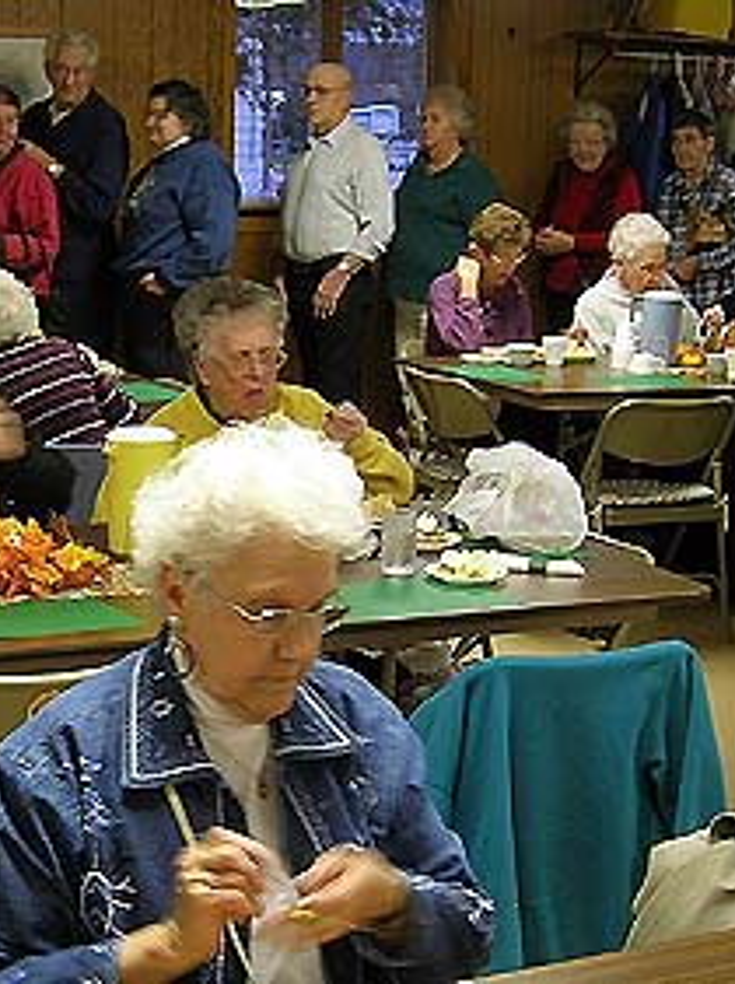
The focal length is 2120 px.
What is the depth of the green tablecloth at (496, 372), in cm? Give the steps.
Endpoints: (449, 369), (547, 374)
Real span ~ 31.2 cm
Apparent span = sqrt((547 - 449)**2 + (374 - 369)**2) = 98 px
Depth = focal length * real span / apparent span = 2120 * 31.2 / 98 = 674.9 cm
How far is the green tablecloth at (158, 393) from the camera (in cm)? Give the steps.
Endpoints: (120, 385), (185, 389)
Real span ~ 18.6 cm
Apparent span = sqrt((185 - 120)**2 + (389 - 385)**2) = 65 px
Depth = focal length * real span / apparent span = 2120 * 18.6 / 65 = 606.6 cm
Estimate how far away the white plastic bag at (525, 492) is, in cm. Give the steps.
Endpoints: (444, 508), (585, 508)
Real span ~ 27.2 cm
Apparent span = 585 - 444 = 141 px
Depth = focal length * real span / apparent span = 2120 * 27.2 / 141 = 409.0 cm
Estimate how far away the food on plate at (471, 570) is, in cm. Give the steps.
Endpoints: (425, 567), (507, 567)
Real span ~ 15.0 cm
Apparent span = 507 - 425 = 82 px
Depth = focal length * real span / apparent span = 2120 * 15.0 / 82 = 387.8 cm
